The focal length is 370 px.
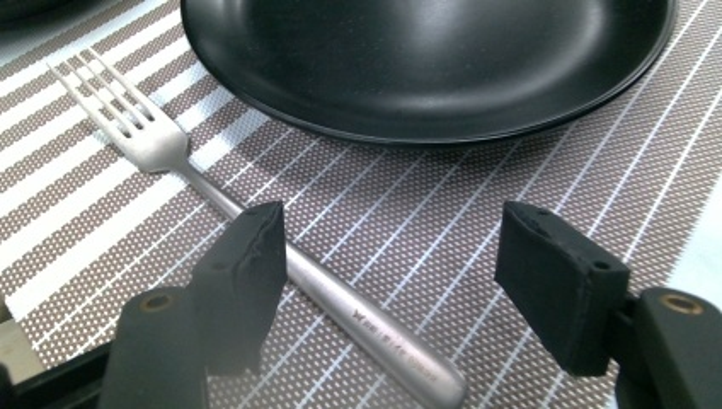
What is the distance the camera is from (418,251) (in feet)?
0.41

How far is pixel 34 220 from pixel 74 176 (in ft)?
0.07

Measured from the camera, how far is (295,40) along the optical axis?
0.17m

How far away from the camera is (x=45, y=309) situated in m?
0.12

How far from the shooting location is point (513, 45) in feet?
0.52

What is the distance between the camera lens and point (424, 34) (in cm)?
16.8

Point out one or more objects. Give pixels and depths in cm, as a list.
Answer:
- fork (309, 275): 12.0 cm
- striped placemat (528, 154): 14.3 cm

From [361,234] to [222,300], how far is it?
7.0cm

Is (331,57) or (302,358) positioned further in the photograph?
(331,57)

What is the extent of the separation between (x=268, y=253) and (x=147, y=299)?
24 mm

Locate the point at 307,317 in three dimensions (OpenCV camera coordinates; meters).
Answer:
(-0.017, 0.036, 0.117)

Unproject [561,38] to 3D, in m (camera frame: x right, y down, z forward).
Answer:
(0.085, -0.070, 0.155)

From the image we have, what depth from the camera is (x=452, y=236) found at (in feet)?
0.42

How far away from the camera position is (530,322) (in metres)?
0.08

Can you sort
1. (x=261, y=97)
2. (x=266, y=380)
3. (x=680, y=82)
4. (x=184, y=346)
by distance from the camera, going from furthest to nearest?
(x=680, y=82)
(x=261, y=97)
(x=266, y=380)
(x=184, y=346)

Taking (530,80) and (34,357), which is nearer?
(34,357)

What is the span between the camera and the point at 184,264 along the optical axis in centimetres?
12.8

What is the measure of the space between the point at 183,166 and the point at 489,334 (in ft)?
0.42
